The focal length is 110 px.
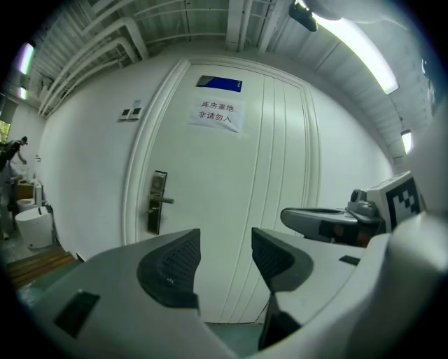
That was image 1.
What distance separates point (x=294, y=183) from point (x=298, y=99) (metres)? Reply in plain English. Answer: Just about 0.632 m.
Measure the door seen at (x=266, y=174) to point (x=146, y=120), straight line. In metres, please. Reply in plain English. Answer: The distance is about 0.758 m.
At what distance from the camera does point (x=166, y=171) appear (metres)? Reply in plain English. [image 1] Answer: About 0.503 m from the camera.
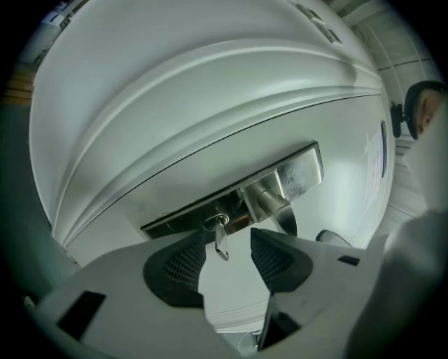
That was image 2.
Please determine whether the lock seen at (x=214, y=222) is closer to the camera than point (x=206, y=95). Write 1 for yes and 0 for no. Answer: 0
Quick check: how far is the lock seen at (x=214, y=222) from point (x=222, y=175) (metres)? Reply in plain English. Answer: They're about 0.062 m apart.
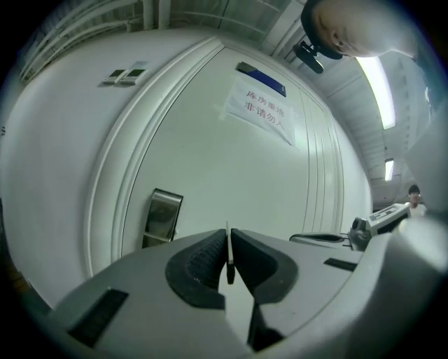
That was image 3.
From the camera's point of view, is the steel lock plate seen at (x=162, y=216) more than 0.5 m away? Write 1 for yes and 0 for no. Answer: 0
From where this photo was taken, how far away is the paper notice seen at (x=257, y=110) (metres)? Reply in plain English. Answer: The camera is 0.349 m from the paper notice seen at (x=257, y=110).
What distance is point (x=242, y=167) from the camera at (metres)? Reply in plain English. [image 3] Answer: I'd estimate 0.298 m.
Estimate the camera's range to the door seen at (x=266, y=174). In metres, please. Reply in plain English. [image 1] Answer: Depth: 0.525 m.
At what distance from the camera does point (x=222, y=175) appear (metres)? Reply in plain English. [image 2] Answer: The depth is 0.136 m.
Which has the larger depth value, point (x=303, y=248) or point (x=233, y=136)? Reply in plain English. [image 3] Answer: Point (x=233, y=136) is farther.
